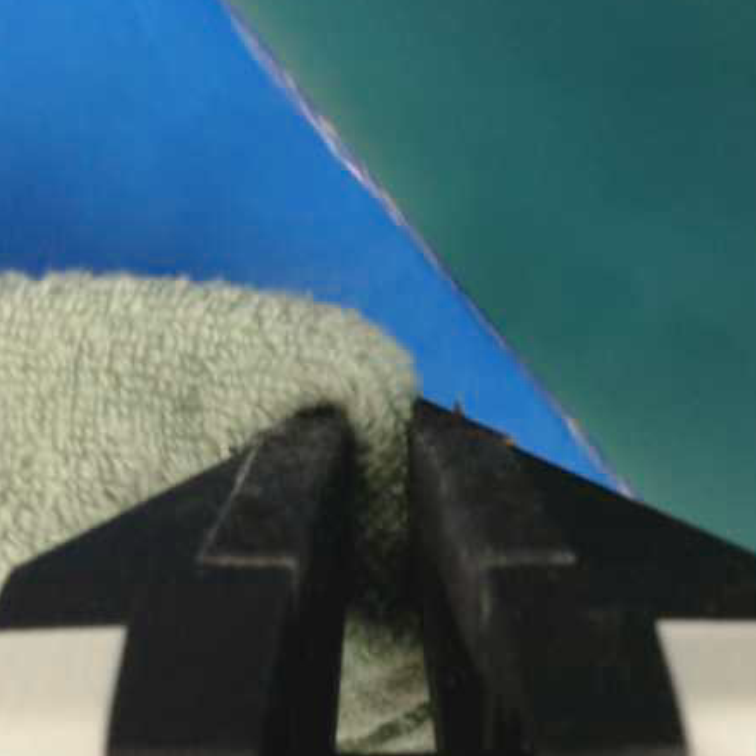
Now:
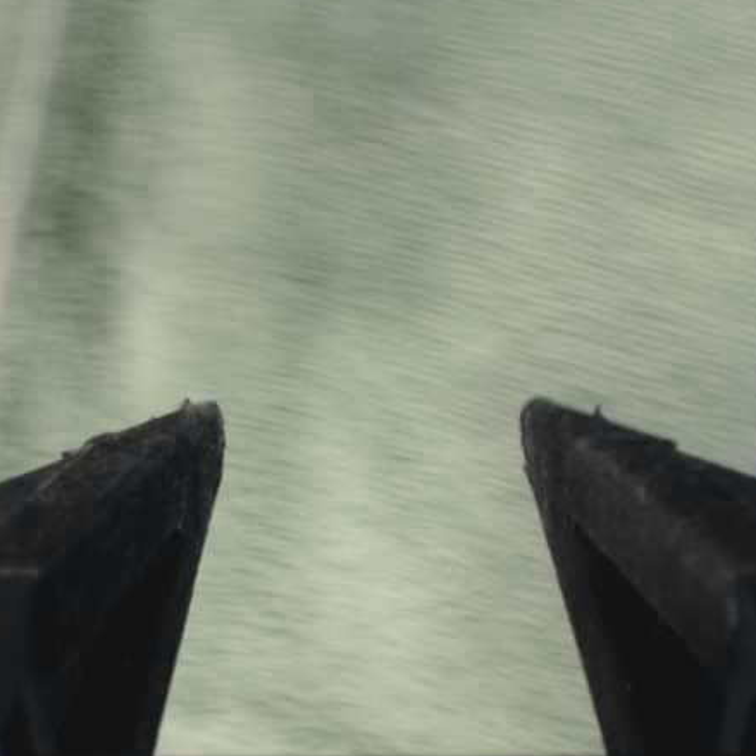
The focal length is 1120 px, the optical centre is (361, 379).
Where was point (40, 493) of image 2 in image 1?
on the gripper
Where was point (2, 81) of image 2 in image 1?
out of view
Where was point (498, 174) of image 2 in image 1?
out of view
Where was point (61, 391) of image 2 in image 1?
out of view
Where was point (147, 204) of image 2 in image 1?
out of view
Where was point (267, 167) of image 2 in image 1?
out of view
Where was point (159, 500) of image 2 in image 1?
on the gripper
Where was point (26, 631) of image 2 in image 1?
on the gripper
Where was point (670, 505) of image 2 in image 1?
on the gripper
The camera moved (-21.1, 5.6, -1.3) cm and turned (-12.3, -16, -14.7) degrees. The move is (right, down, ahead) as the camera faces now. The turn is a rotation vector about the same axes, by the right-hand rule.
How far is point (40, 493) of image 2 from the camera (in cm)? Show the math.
In image 1: it moves with the camera, so can't triangulate
Depth by eye ≈ 10.9 cm
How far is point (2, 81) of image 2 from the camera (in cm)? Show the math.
In image 1: out of view, so can't triangulate
Depth by eye ≈ 24.7 cm
